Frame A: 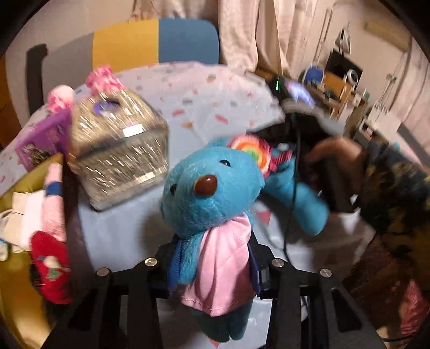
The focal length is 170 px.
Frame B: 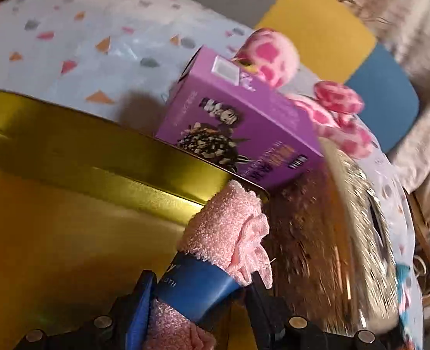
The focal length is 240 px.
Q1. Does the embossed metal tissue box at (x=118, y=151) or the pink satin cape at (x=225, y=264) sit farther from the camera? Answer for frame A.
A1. Between the embossed metal tissue box at (x=118, y=151) and the pink satin cape at (x=225, y=264), the one lying at greater depth is the embossed metal tissue box.

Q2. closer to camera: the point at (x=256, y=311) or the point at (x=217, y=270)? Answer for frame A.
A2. Between the point at (x=256, y=311) and the point at (x=217, y=270), the one more in the foreground is the point at (x=217, y=270).

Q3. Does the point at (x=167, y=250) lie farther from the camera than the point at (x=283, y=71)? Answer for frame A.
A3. no

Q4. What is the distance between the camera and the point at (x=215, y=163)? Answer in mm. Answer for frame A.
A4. The camera is separated from the point at (x=215, y=163) by 89 mm.

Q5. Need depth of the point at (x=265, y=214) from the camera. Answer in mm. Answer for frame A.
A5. The depth of the point at (x=265, y=214) is 219 mm.

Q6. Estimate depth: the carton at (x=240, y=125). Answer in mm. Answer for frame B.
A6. The camera sees the carton at (x=240, y=125) at a depth of 162 mm.

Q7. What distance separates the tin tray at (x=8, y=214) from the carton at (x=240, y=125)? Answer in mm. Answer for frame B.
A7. From the tin tray at (x=8, y=214) to the carton at (x=240, y=125) it is 179 mm.

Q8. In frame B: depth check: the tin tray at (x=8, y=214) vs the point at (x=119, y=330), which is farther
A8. Of the tin tray at (x=8, y=214) and the point at (x=119, y=330), the one farther from the camera is the tin tray at (x=8, y=214).

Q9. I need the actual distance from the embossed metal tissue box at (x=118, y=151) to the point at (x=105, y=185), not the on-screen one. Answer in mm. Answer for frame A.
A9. The embossed metal tissue box at (x=118, y=151) and the point at (x=105, y=185) are 43 mm apart.

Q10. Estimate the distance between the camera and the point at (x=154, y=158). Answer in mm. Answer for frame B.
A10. As far as I can tell, the point at (x=154, y=158) is 172 mm from the camera.

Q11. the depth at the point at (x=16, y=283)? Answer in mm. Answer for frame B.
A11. The depth at the point at (x=16, y=283) is 101 mm.

